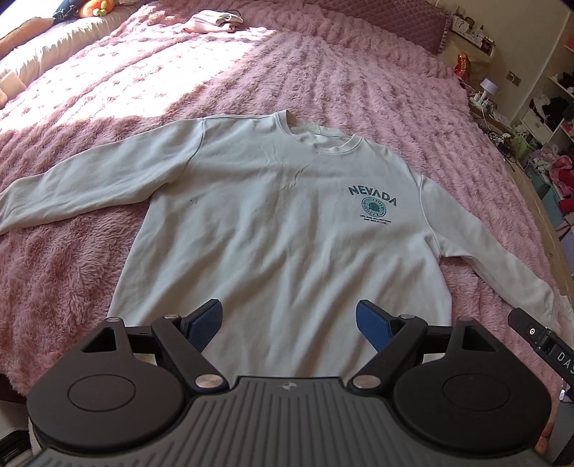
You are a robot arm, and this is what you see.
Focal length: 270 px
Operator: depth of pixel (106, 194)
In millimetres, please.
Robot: Roughly 354 mm from the viewpoint.
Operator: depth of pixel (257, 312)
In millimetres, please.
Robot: Roughly 319 mm from the viewpoint.
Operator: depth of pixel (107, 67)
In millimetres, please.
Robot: Roughly 616 mm from the viewpoint.
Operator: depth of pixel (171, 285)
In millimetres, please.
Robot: Roughly 315 mm from the viewpoint.
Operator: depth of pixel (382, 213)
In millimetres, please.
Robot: Roughly 455 mm from the viewpoint.
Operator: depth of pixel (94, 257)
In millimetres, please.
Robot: Roughly 301 mm from the viewpoint.
